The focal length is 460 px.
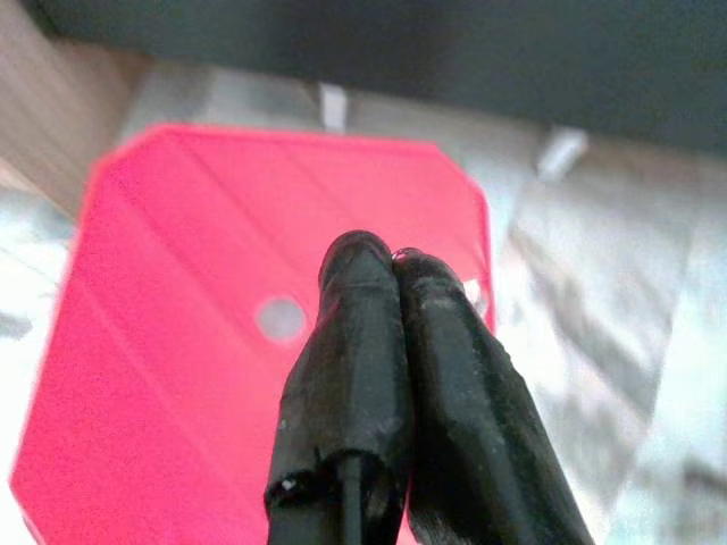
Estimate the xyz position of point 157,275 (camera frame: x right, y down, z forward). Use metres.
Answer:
(-0.121, 0.004, 0.270)

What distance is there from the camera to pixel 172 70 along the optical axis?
0.868m

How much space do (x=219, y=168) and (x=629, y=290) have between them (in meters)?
0.741

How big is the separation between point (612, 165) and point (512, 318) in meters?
0.380

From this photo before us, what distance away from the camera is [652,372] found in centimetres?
74.2

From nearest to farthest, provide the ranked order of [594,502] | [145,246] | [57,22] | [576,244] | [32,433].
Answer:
[32,433] → [145,246] → [57,22] → [594,502] → [576,244]

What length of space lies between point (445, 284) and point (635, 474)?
78.4 cm

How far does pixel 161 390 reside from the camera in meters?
0.246

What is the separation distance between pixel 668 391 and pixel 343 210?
0.697 m

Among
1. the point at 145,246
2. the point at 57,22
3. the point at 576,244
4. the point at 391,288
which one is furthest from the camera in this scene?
the point at 576,244

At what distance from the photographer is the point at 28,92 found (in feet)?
1.912

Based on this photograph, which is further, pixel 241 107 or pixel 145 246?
pixel 241 107

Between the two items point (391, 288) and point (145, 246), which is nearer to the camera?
point (391, 288)

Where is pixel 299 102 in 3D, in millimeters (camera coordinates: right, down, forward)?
(-120, -310, 861)

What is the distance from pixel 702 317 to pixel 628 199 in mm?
238

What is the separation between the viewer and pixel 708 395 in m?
0.736

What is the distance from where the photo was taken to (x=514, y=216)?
0.821 meters

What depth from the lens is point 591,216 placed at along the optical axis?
0.834 metres

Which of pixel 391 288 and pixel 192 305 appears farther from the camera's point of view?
pixel 192 305

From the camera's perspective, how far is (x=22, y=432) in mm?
239

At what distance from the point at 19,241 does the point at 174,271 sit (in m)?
0.618

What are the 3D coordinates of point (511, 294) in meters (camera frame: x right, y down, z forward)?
(0.245, 0.042, 0.768)

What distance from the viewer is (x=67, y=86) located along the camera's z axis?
0.646 m
